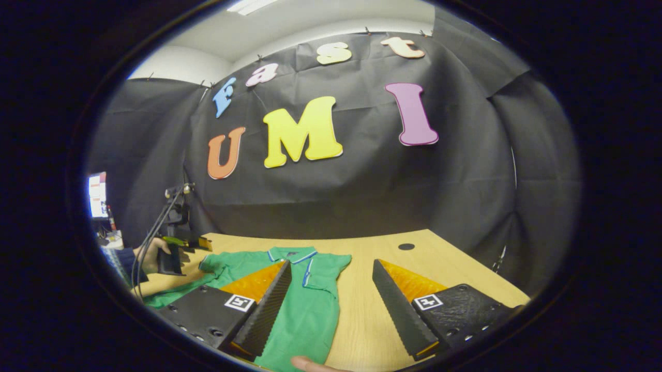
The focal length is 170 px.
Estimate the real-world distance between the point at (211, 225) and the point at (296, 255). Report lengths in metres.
0.647
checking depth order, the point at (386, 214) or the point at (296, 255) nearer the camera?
point at (296, 255)
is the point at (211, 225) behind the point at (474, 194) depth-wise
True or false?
True
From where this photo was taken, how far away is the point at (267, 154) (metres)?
0.665
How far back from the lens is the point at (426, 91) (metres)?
0.483
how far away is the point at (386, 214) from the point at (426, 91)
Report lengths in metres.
0.611
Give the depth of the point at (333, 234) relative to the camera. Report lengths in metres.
0.644
